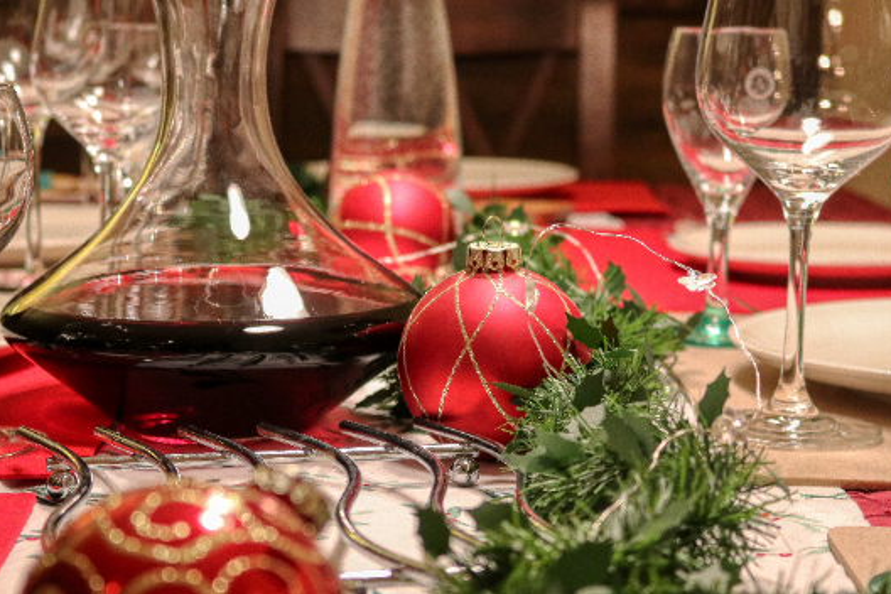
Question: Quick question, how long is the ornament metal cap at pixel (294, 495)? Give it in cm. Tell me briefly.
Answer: close to 2.7 cm

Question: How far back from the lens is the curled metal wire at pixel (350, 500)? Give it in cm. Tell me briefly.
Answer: Looks like 68.2 cm.

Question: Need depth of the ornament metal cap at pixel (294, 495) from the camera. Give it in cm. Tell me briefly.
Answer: 61.0 cm or so.

